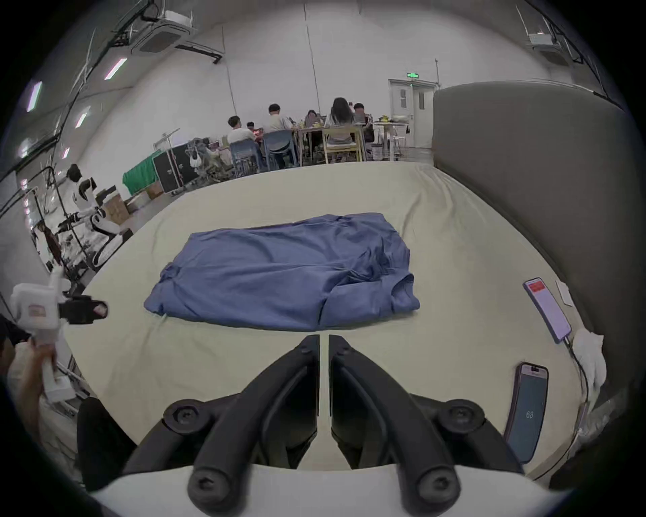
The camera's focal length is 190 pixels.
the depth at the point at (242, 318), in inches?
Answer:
approximately 12.3 inches
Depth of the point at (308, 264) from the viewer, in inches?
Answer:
approximately 16.1 inches
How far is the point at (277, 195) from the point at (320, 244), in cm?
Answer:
approximately 47.1 centimeters
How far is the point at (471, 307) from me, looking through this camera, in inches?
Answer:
approximately 10.6 inches
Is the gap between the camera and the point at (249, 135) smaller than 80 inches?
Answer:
no
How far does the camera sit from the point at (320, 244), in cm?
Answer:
approximately 45.0 centimeters
